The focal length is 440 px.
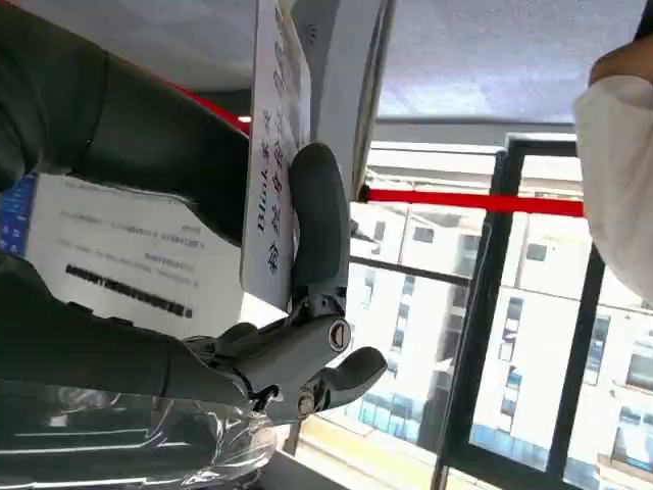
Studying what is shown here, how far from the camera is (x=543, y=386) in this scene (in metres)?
3.15

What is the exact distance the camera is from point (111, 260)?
3734 millimetres

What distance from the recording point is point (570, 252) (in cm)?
321.4

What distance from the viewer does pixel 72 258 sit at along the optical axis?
395.8 centimetres

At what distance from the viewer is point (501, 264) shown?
3369mm

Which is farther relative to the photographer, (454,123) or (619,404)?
(454,123)

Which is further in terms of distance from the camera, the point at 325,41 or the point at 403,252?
the point at 403,252

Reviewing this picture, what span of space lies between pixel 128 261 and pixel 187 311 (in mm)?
802

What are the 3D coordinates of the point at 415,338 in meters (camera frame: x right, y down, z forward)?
(0.755, 0.796, 3.795)

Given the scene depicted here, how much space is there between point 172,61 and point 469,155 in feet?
8.11

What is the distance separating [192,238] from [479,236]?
2.30m

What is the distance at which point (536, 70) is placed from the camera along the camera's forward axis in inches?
94.11

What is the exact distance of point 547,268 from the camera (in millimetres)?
3266

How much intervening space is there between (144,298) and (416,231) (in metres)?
2.38

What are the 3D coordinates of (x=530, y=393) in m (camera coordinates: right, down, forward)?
(1.439, 1.054, 3.171)

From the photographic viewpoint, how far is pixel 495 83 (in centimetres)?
263.3

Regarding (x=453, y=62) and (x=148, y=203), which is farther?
(x=148, y=203)
